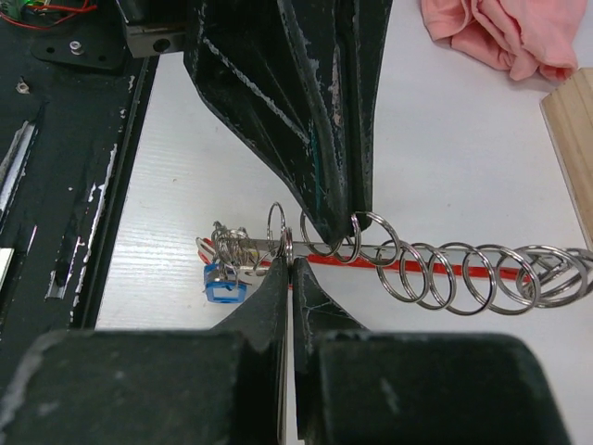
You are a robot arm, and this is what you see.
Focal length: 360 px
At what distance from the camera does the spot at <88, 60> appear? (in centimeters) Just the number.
29.4

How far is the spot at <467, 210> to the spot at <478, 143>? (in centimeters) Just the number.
7.8

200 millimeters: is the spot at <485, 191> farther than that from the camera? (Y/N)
Y

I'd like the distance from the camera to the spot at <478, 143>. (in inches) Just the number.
13.8

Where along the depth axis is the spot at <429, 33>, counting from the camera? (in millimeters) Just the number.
394

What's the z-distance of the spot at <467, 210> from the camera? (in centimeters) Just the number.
31.9

